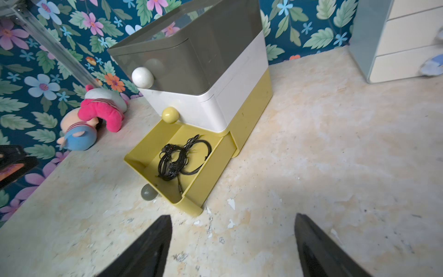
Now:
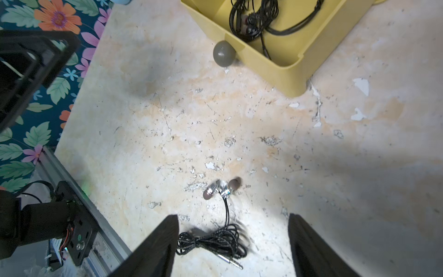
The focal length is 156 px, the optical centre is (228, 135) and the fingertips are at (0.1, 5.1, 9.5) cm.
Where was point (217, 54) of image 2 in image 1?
[143, 193]
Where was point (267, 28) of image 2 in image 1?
[181, 171]
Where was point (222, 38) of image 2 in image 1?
[147, 182]
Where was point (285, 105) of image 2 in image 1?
[191, 223]
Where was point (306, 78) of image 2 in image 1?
[199, 204]
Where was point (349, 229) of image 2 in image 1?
out of view
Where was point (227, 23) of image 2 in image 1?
[156, 169]
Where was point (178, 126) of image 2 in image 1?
[103, 261]
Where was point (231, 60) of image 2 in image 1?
[155, 194]
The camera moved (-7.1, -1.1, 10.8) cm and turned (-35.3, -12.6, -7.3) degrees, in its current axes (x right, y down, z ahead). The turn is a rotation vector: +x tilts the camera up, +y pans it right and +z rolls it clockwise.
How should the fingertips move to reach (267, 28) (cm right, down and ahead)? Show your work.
Match in image 1: (181, 171)
Lens distortion: small
Corrected for the turn = (181, 171) rotated by (35.3, 12.6, 7.3) degrees = (218, 67)
Disparity in x = 218 - 267 = -49 px
Pixels from centre = 218 - 228 = -10 px
Depth = (focal length * move right - pixels from centre * move ahead) / disparity = (156 * (-7.1) - (-10) * 10.8) / (-49) = (-1107.6 - (-108)) / (-49) = -999.6 / (-49) = 20.4 cm
Right of the camera ≈ 5.1 cm
Down from the camera ≈ -13.0 cm
Offset = (right, down, depth) - fingertips = (5.1, -13.0, 20.4) - (0.1, 5.1, 9.5) = (5.0, -18.1, 10.9) cm
Between the fingers? no
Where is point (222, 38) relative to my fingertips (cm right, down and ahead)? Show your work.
Match in image 1: (147, 182)
Lens distortion: small, but non-square pixels can throw off triangulation
Depth ≈ 19.6 cm
Right of the camera ≈ -0.8 cm
Down from the camera ≈ -11.4 cm
Offset = (right, down, depth) - fingertips = (-0.8, -11.4, 19.6) - (0.1, 5.1, 9.5) = (-0.9, -16.5, 10.1) cm
Between the fingers? no
